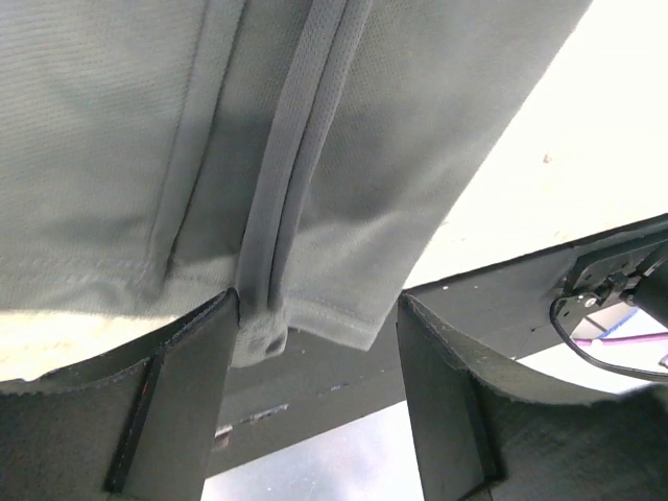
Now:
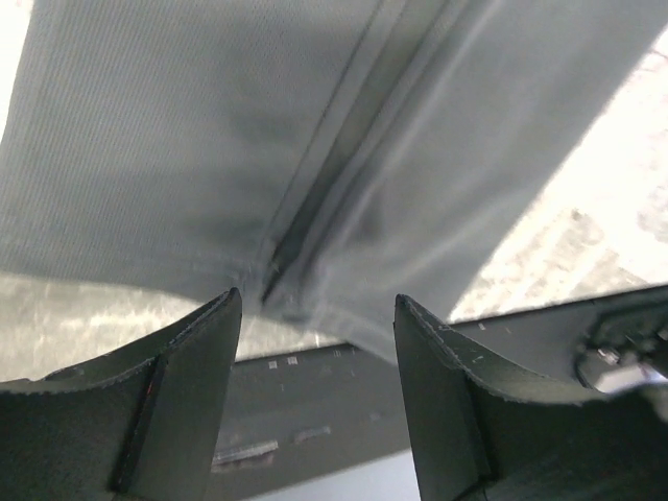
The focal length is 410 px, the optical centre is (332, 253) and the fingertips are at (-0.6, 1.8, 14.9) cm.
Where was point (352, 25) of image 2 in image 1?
out of view
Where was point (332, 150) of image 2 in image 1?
[216, 118]
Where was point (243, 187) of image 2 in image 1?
[105, 178]
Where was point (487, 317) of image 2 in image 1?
[450, 276]
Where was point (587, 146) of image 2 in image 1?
[553, 73]
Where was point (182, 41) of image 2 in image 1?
out of view
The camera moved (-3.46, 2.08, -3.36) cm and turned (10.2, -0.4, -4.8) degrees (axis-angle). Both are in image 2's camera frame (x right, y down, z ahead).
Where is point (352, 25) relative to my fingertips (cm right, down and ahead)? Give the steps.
Match in image 1: out of view, so can't triangulate
Depth by eye ≈ 15.1 cm
Right of the camera = (x - centre x) × depth / focal length = (352 - 332) × 15.1 / 410 = 0.7 cm
Down from the camera = (y - centre y) × depth / focal length = (25 - 253) × 15.1 / 410 = -8.4 cm
Offset = (right, down, depth) - fingertips = (0.7, -8.4, 15.1) - (-0.6, 1.8, 14.9) = (1.3, -10.2, 0.2) cm
Between the fingers? no
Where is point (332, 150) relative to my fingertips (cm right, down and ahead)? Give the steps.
Match in image 1: (216, 118)
Lens distortion: small
With the camera's turn undone = (216, 118) rotated by (-10.2, 0.4, 4.8) degrees = (232, 187)
Shift in x = 232 - 332 = -100 px
Pixels from centre = 232 - 332 = -100 px
Depth = (focal length × move right - pixels from centre × move ahead) / shift = (410 × (-3.46) - (-100) × (-3.36)) / (-100) = (-1418.6 - 336) / (-100) = -1754.6 / (-100) = 17.5 cm
Right of the camera = (x - centre x) × depth / focal length = (332 - 332) × 17.5 / 410 = 0.0 cm
Down from the camera = (y - centre y) × depth / focal length = (150 - 253) × 17.5 / 410 = -4.4 cm
Offset = (right, down, depth) - fingertips = (0.0, -4.4, 17.5) - (-0.6, 1.8, 14.9) = (0.6, -6.2, 2.6) cm
Between the fingers? no
